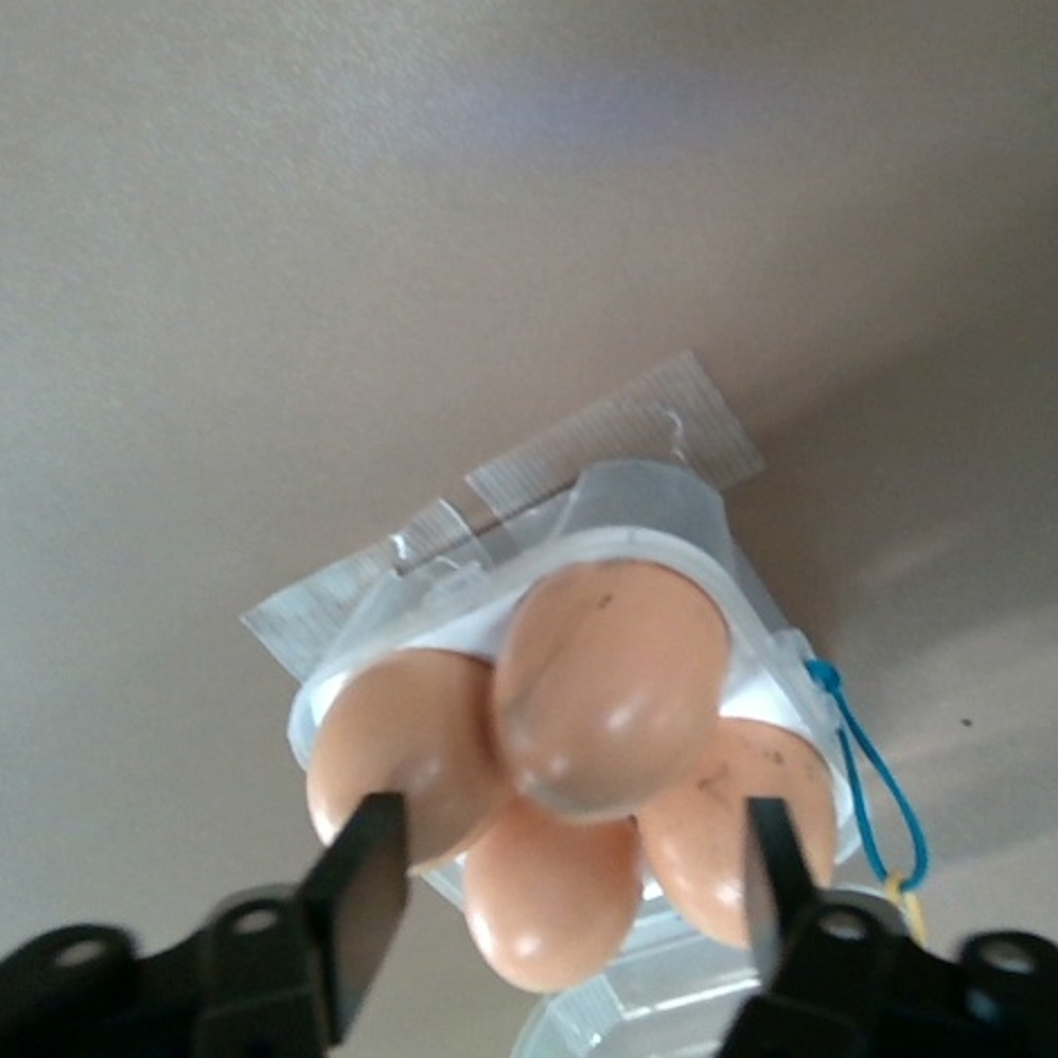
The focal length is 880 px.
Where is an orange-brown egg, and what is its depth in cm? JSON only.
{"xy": [409, 729], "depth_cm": 16.1}
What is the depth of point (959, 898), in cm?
24.7
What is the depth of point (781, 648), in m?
0.174
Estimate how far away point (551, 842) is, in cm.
17.7
